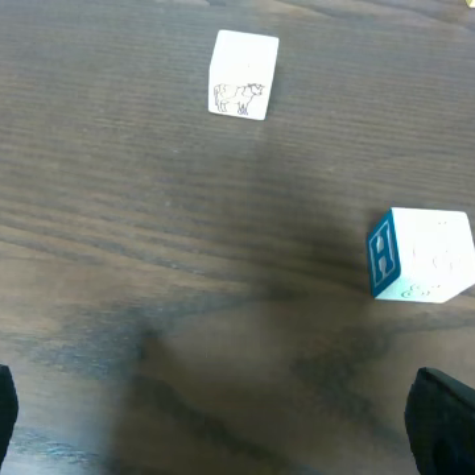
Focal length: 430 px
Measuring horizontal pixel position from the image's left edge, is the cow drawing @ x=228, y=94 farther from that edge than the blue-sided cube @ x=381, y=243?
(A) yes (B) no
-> (B)
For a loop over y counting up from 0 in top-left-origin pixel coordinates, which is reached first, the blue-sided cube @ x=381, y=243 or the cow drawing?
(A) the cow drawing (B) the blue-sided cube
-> (A)
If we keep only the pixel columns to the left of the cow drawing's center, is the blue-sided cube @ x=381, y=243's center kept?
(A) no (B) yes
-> (A)
